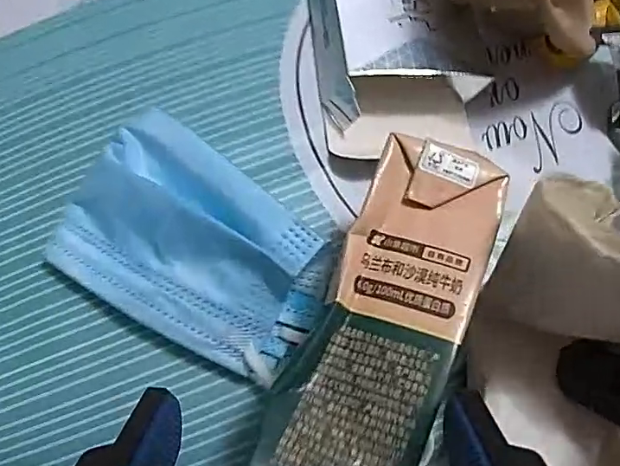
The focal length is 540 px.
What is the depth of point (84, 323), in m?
0.162
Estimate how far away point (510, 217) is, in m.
0.189
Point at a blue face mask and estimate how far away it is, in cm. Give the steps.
Location: (167, 231)
Edges: (147, 326), (249, 179)
Size in the image = √((249 − 147)² + (326 − 179)²) = 179 px
Real size ≈ 5.9 cm
Depth = focal length × real size ÷ size in the image = 540 × 5.9 ÷ 179 = 17.8 cm
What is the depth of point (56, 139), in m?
0.177
